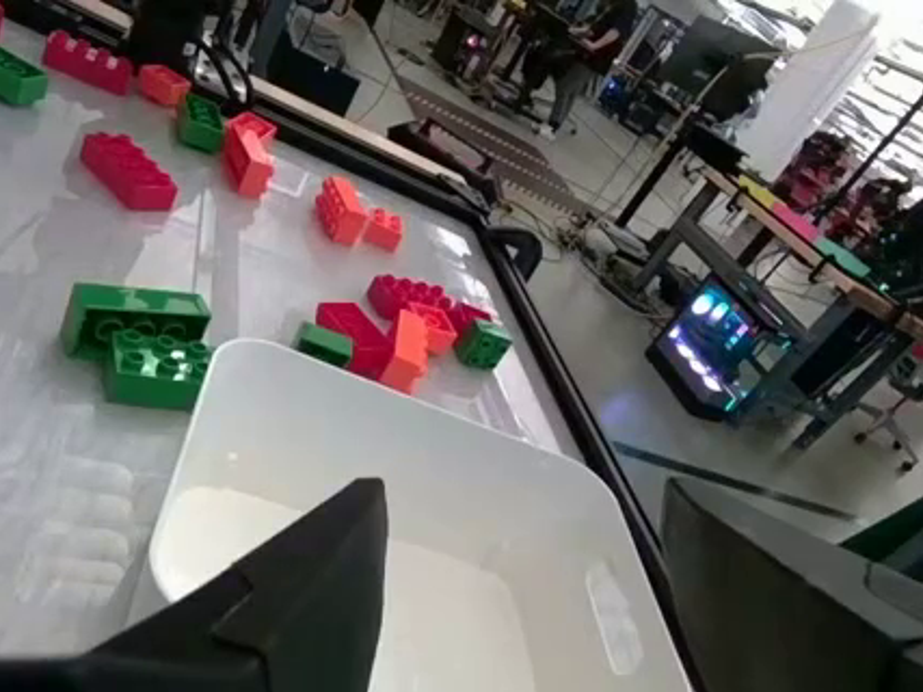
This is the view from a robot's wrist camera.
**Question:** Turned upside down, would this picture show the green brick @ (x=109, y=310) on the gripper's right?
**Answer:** yes

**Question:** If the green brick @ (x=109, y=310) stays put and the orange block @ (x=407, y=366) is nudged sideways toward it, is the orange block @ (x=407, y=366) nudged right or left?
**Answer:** left

